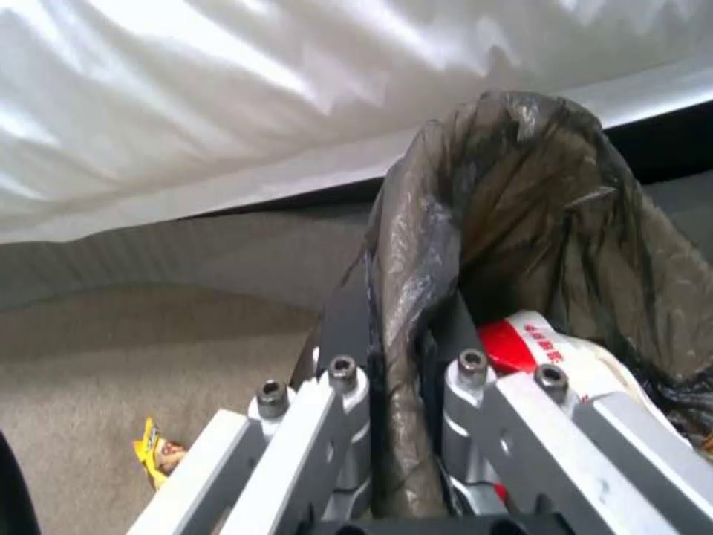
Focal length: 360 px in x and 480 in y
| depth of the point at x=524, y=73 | 13.4 in |
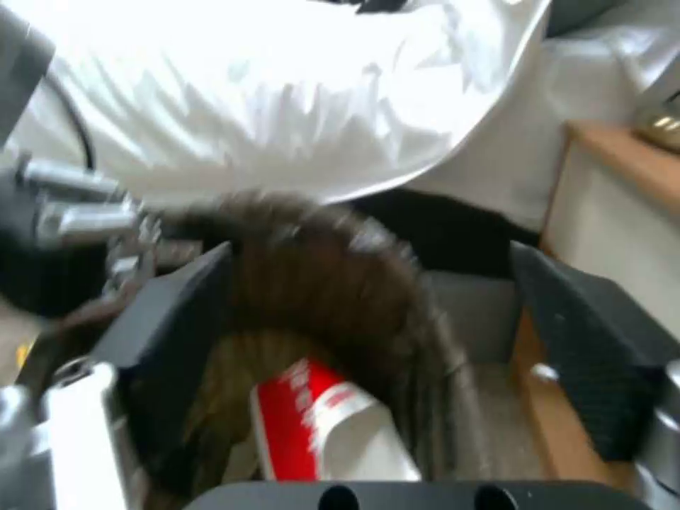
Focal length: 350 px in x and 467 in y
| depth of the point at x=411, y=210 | 28.2 in |
